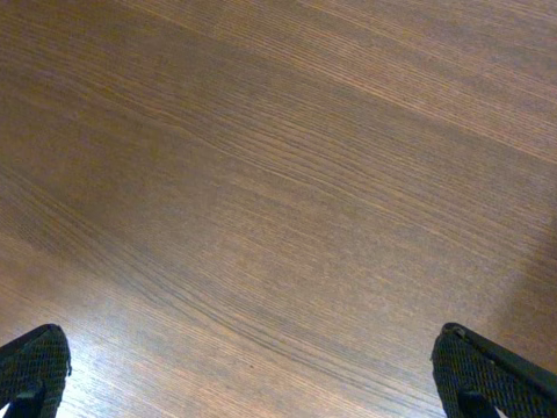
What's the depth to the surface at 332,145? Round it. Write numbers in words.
fifteen inches
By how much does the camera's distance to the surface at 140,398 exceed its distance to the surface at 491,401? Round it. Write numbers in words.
twelve inches
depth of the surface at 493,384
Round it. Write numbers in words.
three inches
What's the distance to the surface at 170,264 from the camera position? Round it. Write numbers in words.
fifteen inches
